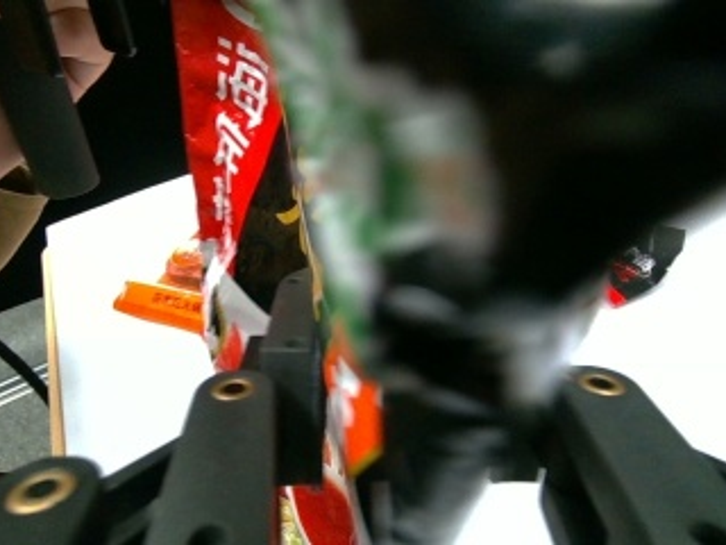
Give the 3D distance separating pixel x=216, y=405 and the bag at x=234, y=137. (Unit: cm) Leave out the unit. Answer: 9.6
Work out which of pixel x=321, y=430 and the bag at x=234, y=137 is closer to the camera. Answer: pixel x=321, y=430
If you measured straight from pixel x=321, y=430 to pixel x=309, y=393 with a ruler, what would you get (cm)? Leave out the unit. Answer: 0.6
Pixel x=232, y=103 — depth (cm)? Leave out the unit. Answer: 13.6
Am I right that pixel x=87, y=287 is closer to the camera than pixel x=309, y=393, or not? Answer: No.
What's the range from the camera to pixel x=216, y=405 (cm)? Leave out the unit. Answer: 6.5
